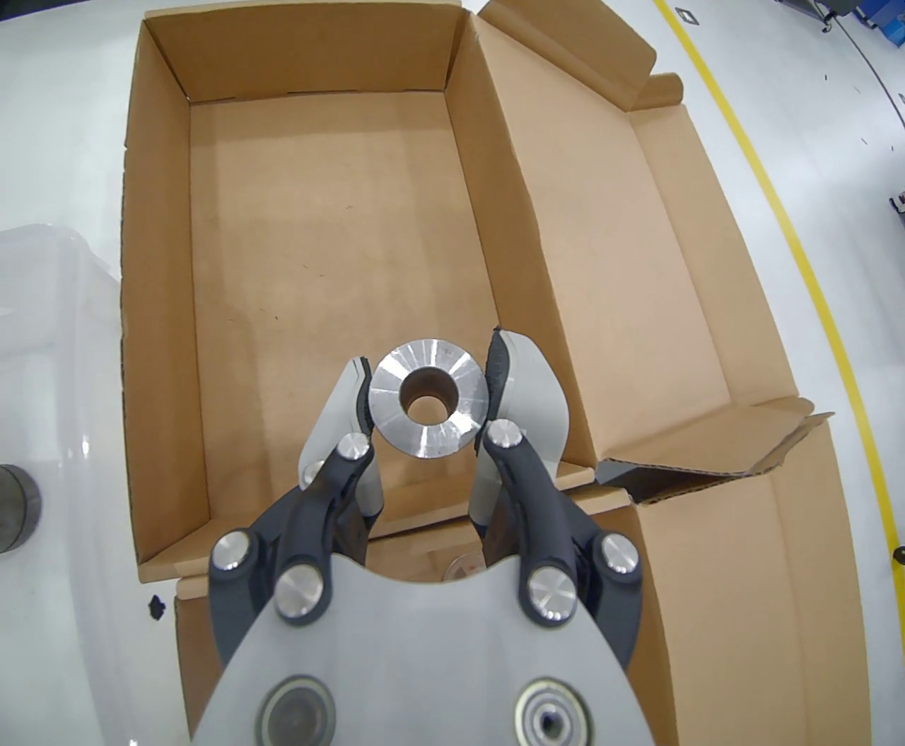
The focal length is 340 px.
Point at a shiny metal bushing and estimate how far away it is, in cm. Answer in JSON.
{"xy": [435, 369], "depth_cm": 11.6}
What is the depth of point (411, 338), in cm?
23.5
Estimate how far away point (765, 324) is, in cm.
28.9
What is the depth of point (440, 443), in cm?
10.9
